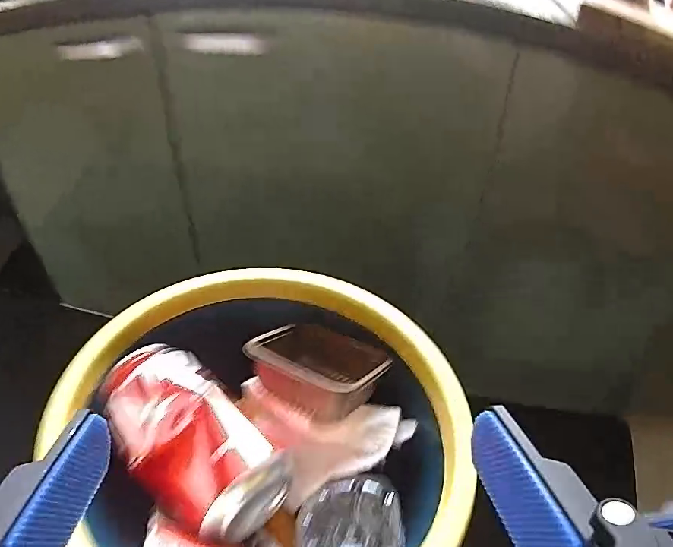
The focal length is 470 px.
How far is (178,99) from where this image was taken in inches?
21.03

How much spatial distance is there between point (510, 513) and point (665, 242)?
2.063ft

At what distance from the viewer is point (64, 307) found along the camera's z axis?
1018 millimetres

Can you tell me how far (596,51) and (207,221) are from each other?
1.879ft

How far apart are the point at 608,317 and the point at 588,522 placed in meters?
0.719

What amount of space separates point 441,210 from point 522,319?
0.257 meters

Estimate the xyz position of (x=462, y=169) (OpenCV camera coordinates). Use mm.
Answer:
(154, -125, 540)

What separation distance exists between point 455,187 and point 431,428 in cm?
37.6

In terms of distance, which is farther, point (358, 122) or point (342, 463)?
point (358, 122)

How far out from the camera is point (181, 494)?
205mm

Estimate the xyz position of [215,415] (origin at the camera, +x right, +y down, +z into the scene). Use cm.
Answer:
(-6.0, 7.2, 22.2)

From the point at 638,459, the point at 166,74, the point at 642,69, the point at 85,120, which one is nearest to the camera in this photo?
the point at 642,69

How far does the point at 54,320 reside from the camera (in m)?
0.991

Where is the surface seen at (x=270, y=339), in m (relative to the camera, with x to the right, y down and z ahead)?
(-0.039, 0.039, 0.273)

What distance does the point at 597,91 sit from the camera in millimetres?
426

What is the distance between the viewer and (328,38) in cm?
45.1

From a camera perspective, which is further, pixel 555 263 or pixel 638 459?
pixel 638 459

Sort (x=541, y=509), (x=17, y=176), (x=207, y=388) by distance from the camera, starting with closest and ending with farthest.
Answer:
(x=541, y=509), (x=207, y=388), (x=17, y=176)

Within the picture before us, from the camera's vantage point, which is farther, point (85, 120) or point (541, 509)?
point (85, 120)

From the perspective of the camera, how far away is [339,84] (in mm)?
490

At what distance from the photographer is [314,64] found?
0.477 metres

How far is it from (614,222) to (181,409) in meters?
0.569

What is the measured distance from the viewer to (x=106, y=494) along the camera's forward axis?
0.758 feet
